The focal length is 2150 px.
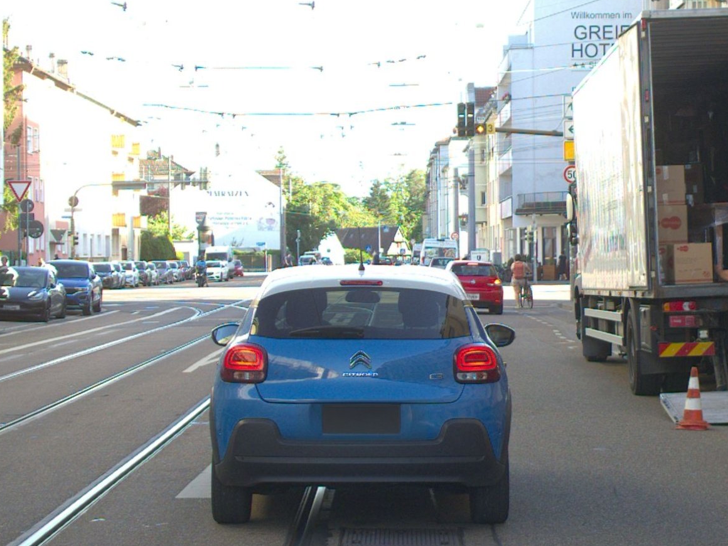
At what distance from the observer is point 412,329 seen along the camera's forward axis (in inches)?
454

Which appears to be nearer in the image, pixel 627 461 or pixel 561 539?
pixel 561 539

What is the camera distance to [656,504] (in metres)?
13.3

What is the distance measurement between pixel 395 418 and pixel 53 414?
969cm

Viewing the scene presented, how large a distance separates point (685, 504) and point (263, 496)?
9.59 ft

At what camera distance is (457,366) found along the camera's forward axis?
1151 cm

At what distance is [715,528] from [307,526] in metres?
2.33

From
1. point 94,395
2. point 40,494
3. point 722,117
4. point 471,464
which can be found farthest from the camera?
point 722,117

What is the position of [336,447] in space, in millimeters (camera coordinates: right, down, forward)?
(-147, 917, 11372)

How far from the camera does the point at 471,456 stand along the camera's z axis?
11409 millimetres

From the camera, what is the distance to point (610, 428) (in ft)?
63.9

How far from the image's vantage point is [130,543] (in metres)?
11.4

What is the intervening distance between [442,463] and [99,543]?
6.16 feet

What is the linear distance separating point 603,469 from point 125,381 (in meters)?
11.3

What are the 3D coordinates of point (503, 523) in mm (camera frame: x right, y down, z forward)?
(763, 1361, 11723)

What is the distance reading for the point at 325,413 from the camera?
36.7 ft

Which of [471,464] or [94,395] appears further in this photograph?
[94,395]

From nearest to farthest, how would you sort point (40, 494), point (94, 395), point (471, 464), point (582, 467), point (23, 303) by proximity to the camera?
1. point (471, 464)
2. point (40, 494)
3. point (582, 467)
4. point (94, 395)
5. point (23, 303)

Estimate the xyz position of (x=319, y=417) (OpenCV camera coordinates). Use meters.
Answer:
(-0.23, 0.75, 11.21)

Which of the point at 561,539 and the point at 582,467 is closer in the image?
the point at 561,539

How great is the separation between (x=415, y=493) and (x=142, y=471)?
423 cm

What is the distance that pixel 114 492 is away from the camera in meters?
14.1

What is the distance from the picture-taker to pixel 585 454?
17098mm
